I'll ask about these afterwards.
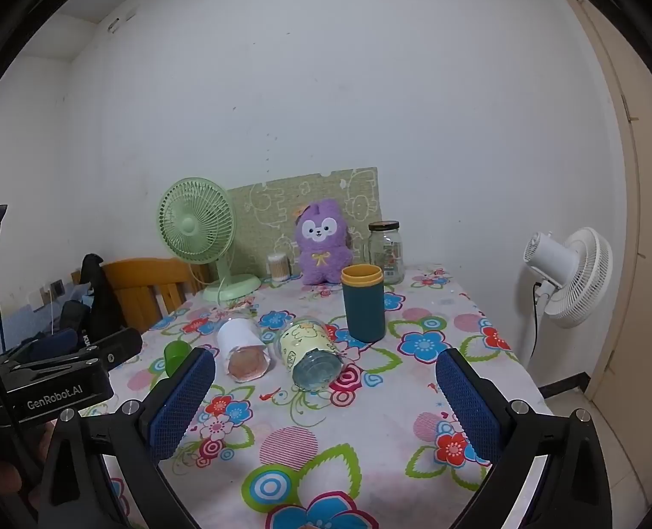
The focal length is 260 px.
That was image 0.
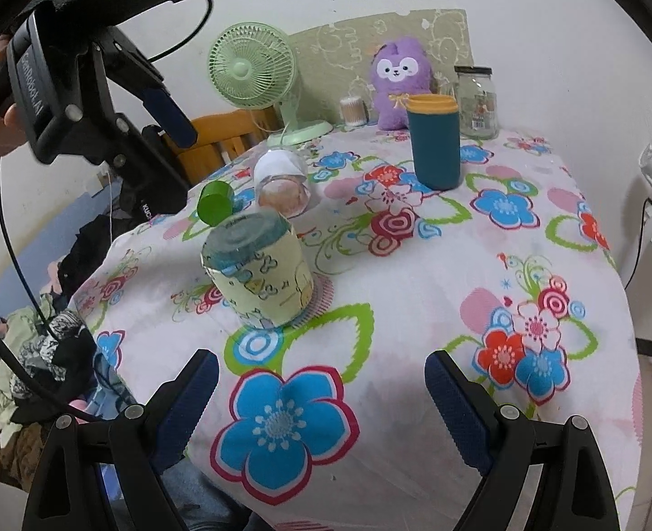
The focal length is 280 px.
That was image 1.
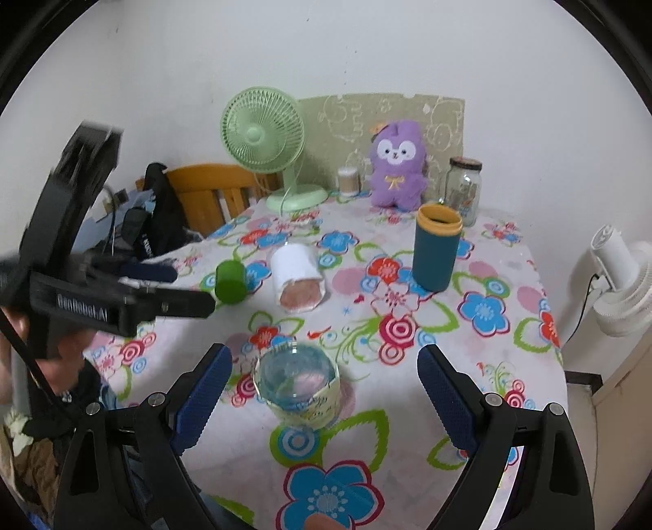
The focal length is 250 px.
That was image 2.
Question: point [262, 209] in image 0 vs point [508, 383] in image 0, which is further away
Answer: Point [262, 209] in image 0, by depth.

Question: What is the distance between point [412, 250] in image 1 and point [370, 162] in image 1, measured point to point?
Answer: Roughly 23.0 centimetres.

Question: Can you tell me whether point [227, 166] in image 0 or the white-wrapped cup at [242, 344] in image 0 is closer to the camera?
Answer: Looks like the white-wrapped cup at [242, 344] in image 0.

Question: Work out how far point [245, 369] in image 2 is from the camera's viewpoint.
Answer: 26.7 centimetres or so.

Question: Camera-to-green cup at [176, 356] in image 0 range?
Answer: Somewhere near 31.6 centimetres.

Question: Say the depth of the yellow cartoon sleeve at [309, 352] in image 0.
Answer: It's about 28.1 centimetres away.

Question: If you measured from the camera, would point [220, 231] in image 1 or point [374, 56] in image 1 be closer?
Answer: The closer one is point [220, 231] in image 1.

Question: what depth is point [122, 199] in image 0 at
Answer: The depth is 80.4 centimetres.

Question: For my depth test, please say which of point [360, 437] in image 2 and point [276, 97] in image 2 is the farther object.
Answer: point [276, 97] in image 2

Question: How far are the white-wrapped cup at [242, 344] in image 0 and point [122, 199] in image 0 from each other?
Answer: approx 94.3 centimetres

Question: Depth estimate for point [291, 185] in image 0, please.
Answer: Depth: 72.6 centimetres.

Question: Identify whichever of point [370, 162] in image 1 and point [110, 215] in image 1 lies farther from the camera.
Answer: The more distant is point [110, 215] in image 1.

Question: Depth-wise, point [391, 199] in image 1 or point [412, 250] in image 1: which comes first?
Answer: Point [412, 250] in image 1 is nearer the lens.

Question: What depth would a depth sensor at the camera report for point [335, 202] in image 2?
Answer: 63.7 centimetres from the camera.

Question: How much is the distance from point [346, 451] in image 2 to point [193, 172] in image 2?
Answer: That's roughly 104.3 centimetres.

